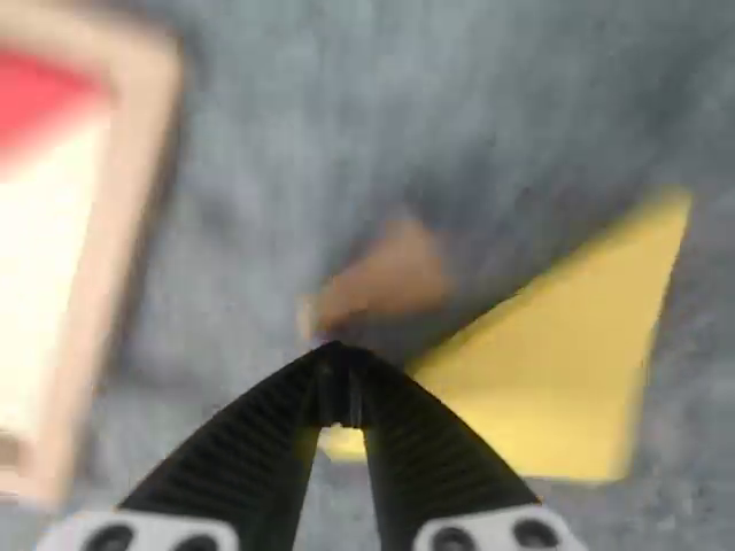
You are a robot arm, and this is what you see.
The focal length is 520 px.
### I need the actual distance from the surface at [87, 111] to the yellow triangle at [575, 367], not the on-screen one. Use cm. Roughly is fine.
11cm.

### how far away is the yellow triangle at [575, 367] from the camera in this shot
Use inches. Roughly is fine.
5in.

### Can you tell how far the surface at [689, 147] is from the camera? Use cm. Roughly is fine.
10cm.

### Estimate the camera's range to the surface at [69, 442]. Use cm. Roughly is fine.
12cm.

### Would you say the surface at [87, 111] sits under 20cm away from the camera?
Yep.

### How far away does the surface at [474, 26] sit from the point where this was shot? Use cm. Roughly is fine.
9cm.

